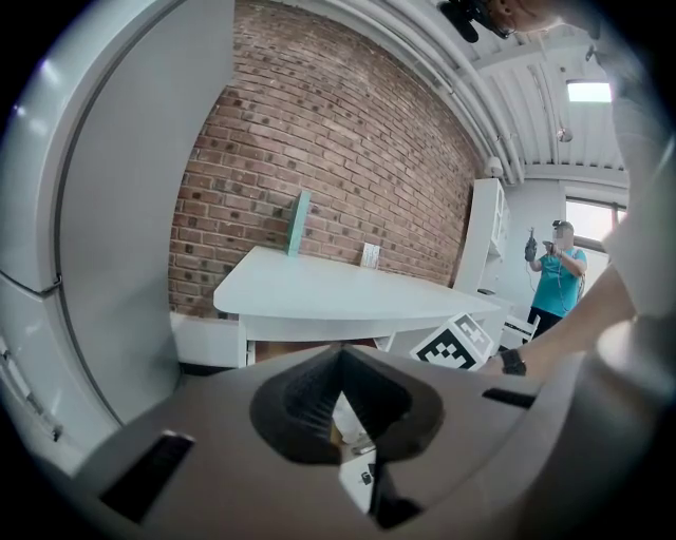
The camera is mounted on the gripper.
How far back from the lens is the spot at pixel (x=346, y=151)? 71.0 cm.
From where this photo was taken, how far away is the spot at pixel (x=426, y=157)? 94.8 cm.
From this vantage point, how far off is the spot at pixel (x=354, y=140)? 71.0 cm.
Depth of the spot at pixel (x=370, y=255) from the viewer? 85.6 cm.
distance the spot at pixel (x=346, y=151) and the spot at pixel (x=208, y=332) 114.2 cm.
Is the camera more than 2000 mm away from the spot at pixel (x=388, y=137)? No.
